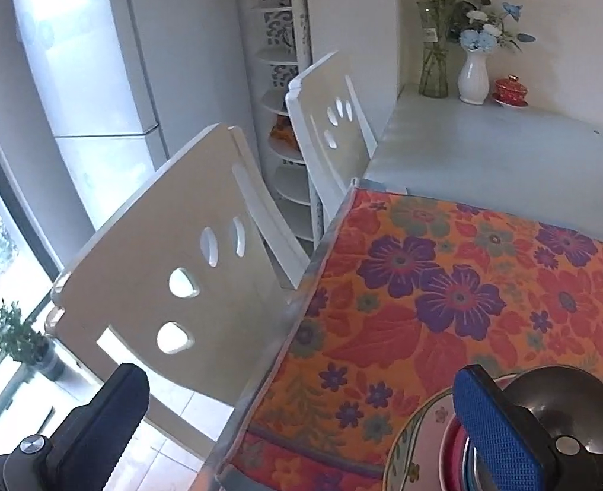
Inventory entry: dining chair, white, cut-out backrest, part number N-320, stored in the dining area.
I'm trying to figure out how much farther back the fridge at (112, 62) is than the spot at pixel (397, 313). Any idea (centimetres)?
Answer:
about 34.6 centimetres
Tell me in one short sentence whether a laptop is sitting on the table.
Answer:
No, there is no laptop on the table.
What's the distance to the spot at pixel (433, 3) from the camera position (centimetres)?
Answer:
about 80.3 centimetres
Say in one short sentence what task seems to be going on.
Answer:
The gripper seems to be handling the stacked bowls and plate on the table.
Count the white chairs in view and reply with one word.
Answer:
Two
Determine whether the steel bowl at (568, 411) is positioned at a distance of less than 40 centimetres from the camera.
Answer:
yes
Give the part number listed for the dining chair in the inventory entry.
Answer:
Part number N-320
